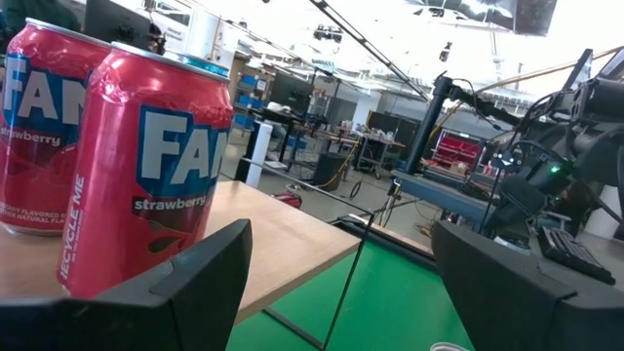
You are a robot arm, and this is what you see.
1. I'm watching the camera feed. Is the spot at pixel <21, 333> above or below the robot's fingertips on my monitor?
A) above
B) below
B
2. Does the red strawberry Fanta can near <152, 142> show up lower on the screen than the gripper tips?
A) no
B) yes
A
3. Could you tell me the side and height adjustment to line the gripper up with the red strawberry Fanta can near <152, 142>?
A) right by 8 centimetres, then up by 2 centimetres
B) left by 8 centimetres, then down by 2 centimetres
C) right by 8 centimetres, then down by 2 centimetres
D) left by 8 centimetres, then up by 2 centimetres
D
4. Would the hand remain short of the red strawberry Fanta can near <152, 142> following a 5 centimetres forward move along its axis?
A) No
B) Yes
A
